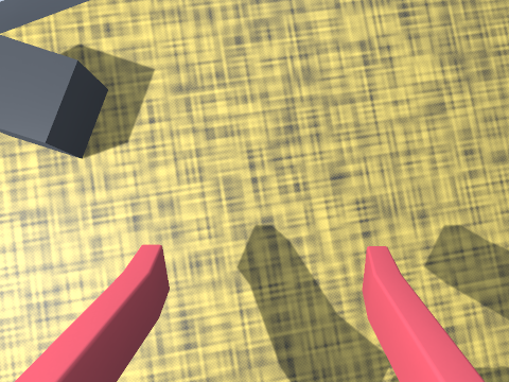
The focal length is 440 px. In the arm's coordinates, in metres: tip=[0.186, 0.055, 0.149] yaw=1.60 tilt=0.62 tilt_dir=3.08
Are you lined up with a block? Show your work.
Block: at (34, 96)
Where the gripper would land if lowered straight down: (264, 261)
Offset right in the image ≈ -0.099 m
Offset up in the image ≈ 0.071 m
Image right, in the arm's axes = (cos(yaw), sin(yaw)) = (cos(1.60), sin(1.60)) = (-0.029, 1.000)
Image up, in the arm's axes = (-sin(yaw), cos(yaw)) = (-1.000, -0.029)
Move = offset right × image right + offset up × image up = -0.099 × (-0.029, 1.000) + 0.071 × (-1.000, -0.029) = (-0.068, -0.101) m
Goal = tip + move = (0.186, 0.055) + (-0.068, -0.101) = (0.118, -0.046) m
Distance to move = √((-0.068)² + (-0.101)²) = 0.122 m
Lined up (within 0.02 m)? 0.122 ≥ 0.02, so no
